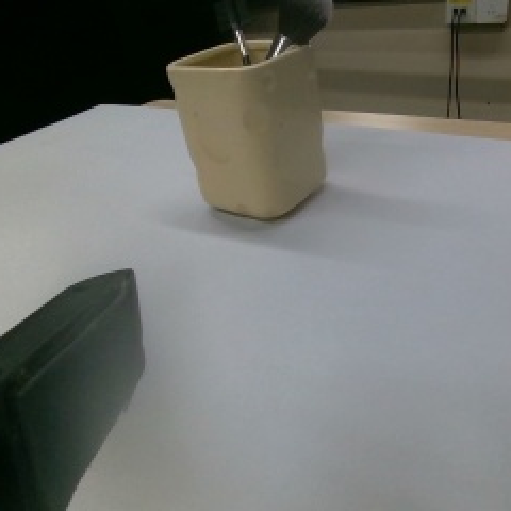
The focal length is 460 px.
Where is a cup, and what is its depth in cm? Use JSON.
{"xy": [248, 105], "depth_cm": 28.4}
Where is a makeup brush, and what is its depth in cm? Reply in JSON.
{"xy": [299, 26], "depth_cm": 29.9}
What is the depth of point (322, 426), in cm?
19.1
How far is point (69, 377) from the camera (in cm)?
6.8
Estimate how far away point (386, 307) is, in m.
0.247
